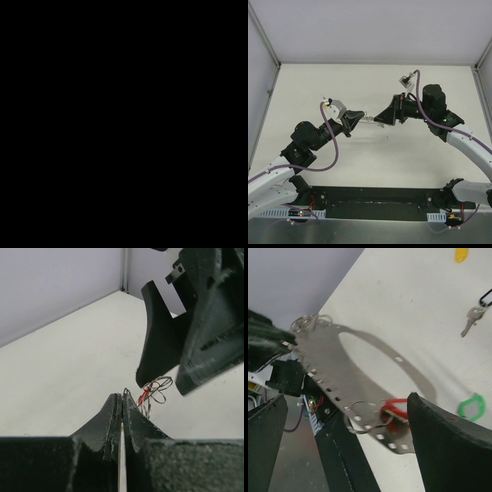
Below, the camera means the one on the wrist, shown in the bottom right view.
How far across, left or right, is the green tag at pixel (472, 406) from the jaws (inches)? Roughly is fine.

right: 7

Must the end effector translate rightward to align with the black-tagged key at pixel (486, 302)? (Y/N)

Y

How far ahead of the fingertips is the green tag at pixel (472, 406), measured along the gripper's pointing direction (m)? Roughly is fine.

0.09

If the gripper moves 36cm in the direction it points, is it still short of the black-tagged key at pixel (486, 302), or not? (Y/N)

N

